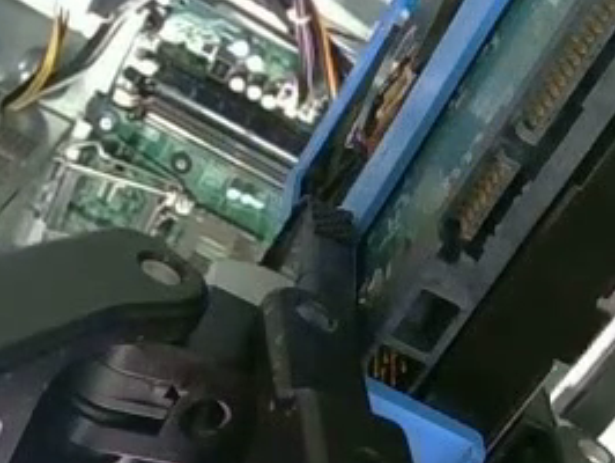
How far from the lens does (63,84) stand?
1.563ft

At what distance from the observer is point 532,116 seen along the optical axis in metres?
0.113

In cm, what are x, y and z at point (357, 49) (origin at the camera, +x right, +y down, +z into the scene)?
(2.3, -8.1, 42.6)

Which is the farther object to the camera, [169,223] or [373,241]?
[169,223]

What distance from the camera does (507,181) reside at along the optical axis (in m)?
0.115

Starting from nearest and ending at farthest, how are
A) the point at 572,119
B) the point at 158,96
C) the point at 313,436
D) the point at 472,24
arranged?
the point at 313,436
the point at 572,119
the point at 472,24
the point at 158,96

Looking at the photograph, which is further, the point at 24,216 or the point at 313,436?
the point at 24,216

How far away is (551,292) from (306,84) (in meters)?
0.323

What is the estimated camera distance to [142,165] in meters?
0.499

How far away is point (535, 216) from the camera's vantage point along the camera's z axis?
0.376ft

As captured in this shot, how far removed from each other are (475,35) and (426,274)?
0.036 meters

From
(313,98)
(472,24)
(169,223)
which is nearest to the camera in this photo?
(472,24)

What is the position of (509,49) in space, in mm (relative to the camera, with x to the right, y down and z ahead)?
(26, -23, 122)

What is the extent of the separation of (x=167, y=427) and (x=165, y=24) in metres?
0.383

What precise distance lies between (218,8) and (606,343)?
247 mm

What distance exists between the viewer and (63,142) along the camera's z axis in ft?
1.622

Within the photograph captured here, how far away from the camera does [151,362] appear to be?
10.2 centimetres

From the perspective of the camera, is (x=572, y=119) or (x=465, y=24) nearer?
(x=572, y=119)

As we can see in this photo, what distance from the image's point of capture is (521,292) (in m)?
0.117

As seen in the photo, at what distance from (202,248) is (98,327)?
1.385 ft

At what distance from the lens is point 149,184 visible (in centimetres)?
50.2

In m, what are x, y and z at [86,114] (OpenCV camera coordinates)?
(-0.115, -0.060, 0.498)
